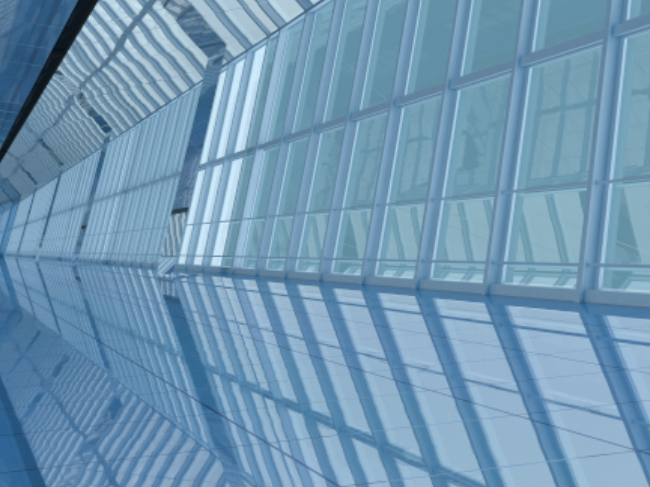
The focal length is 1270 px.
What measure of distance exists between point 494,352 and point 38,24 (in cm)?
1107

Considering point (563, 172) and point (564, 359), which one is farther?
point (563, 172)

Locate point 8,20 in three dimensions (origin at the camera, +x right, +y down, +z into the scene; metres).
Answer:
(-4.31, -2.89, 17.25)

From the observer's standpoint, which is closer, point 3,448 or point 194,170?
point 3,448

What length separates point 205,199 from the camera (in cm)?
2529

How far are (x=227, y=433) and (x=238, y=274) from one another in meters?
18.6

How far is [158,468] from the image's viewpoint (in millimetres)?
4926

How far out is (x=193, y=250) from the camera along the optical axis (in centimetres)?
2522

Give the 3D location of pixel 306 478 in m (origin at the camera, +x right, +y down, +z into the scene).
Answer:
(-0.07, 0.70, 4.55)

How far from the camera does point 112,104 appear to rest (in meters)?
33.0

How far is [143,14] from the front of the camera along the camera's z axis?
17.8m

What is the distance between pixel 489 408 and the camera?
19.1 feet

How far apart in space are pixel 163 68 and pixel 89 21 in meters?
9.80

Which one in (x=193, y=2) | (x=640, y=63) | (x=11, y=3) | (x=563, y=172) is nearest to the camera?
(x=11, y=3)

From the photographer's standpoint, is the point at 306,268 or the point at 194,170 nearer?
the point at 194,170

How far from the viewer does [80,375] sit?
27.3 feet

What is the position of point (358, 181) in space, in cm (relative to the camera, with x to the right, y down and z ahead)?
(89, -160, 3439)

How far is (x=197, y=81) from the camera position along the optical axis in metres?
33.2

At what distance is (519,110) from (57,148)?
3504 centimetres

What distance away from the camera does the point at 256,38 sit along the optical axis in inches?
1007

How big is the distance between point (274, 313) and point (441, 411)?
7014mm

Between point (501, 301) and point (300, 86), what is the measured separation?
1153 centimetres

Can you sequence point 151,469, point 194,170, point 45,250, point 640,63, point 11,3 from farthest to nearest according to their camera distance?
point 45,250, point 640,63, point 194,170, point 11,3, point 151,469
